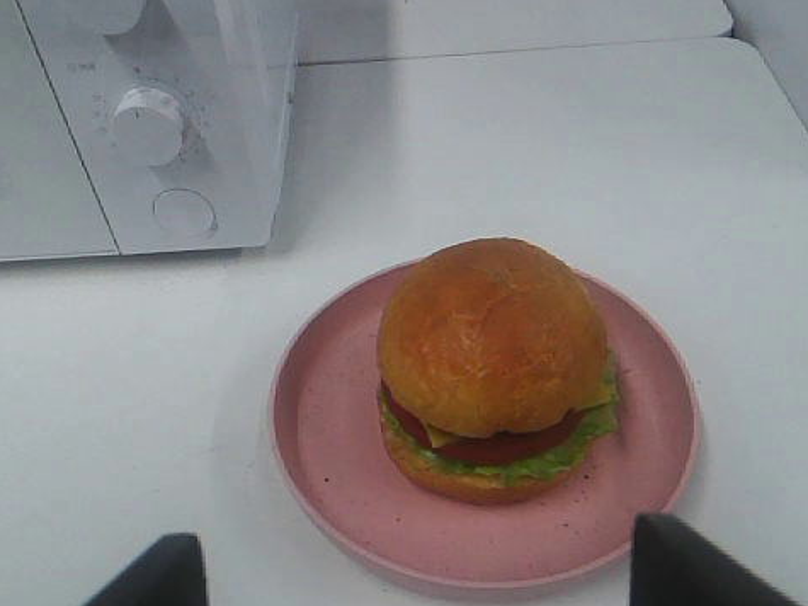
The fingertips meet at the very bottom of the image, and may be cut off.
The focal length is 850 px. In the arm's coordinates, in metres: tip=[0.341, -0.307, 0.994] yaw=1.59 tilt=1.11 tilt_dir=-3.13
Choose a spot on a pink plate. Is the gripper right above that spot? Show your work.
Pink plate: at (322, 445)
Where the gripper would land: below the image
Gap right in the image ≈ -0.030 m
Gap up in the image ≈ 0.188 m
Image right, in the arm's axes = (cos(yaw), sin(yaw)) = (cos(1.59), sin(1.59)) = (-0.019, 1.000)
Image up, in the arm's axes = (-sin(yaw), cos(yaw)) = (-1.000, -0.019)
Move = gap right * image right + gap up * image up = -0.030 * (-0.019, 1.000) + 0.188 * (-1.000, -0.019) = (-0.187, -0.034) m
Target = tip + move = (0.341, -0.307) + (-0.187, -0.034) = (0.154, -0.341) m
Length of the move = sqrt((-0.187)^2 + (-0.034)^2) = 0.190 m
Lined up (within 0.02 m)? 0.190 >= 0.02, so no
